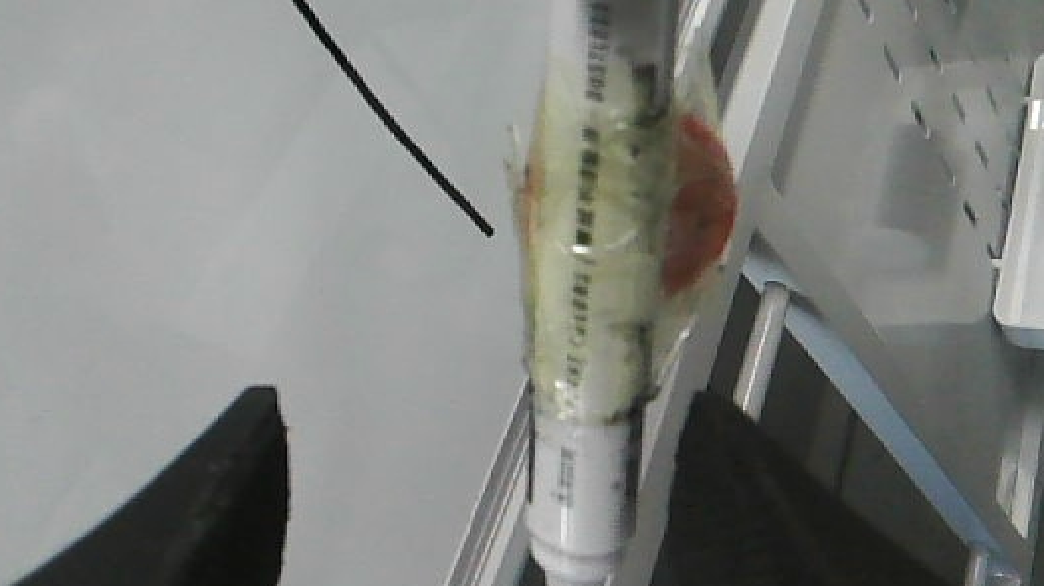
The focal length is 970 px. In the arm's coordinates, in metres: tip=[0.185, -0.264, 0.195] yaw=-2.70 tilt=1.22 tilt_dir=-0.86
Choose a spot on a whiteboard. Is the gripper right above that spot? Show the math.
Whiteboard: at (131, 208)
Spot straight below the gripper: (560, 519)
Error right in the image: about -0.062 m
Error up in the image: about 0.058 m
Image right, in the arm's axes = (cos(yaw), sin(yaw)) = (cos(-2.70), sin(-2.70)) = (-0.904, -0.427)
Image up, in the arm's axes = (-sin(yaw), cos(yaw)) = (0.427, -0.904)
Move = error right * image right + error up * image up = -0.062 * (-0.904, -0.427) + 0.058 * (0.427, -0.904) = (0.081, -0.026) m
New position = tip + move = (0.185, -0.264) + (0.081, -0.026) = (0.266, -0.290) m
Length of the move = sqrt(0.081^2 + (-0.026)^2) = 0.085 m
Lined up (within 0.02 m)? 0.085 >= 0.02, so no
